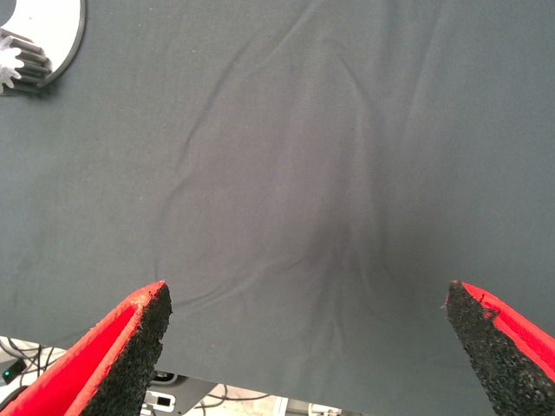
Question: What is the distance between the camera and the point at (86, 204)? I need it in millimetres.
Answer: 271 millimetres

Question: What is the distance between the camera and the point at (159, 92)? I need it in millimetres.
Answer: 253 millimetres

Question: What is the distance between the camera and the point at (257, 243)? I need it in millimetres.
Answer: 280 millimetres

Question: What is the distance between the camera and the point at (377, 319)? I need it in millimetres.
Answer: 295 millimetres

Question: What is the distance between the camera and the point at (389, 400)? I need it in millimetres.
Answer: 311 millimetres

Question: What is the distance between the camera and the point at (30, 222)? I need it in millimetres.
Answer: 274 millimetres

